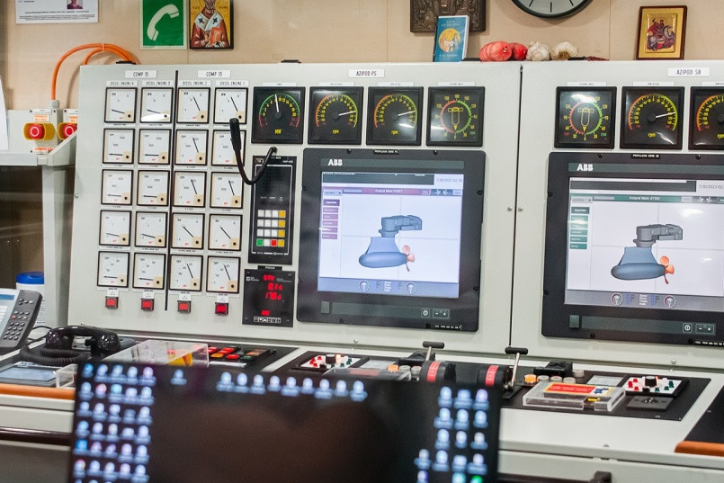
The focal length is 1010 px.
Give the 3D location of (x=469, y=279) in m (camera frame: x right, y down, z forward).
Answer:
(0.28, 0.10, 2.63)

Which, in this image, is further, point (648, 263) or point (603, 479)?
point (648, 263)

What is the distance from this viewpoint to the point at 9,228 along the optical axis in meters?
2.95

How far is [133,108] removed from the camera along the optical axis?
114 inches

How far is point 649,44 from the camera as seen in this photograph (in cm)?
265

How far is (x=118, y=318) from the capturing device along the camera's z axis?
286 centimetres

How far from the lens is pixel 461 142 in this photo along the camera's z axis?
8.77 ft

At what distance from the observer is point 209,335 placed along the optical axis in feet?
9.18

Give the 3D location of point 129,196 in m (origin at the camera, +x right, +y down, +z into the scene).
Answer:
(-0.65, -0.13, 2.88)

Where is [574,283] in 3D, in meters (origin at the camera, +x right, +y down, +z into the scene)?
(0.54, 0.11, 2.56)

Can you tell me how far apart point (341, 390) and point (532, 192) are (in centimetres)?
155

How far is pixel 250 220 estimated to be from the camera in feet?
9.17

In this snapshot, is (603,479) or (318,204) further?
(318,204)

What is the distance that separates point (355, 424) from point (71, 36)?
1.77m

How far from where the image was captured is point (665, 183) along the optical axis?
2.49m

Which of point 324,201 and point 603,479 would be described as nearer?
point 603,479

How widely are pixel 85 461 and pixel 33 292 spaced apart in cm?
172

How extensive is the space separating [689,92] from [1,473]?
2016 millimetres

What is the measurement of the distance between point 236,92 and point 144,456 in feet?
5.67

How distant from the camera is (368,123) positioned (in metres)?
2.74

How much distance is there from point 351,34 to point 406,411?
5.88 ft
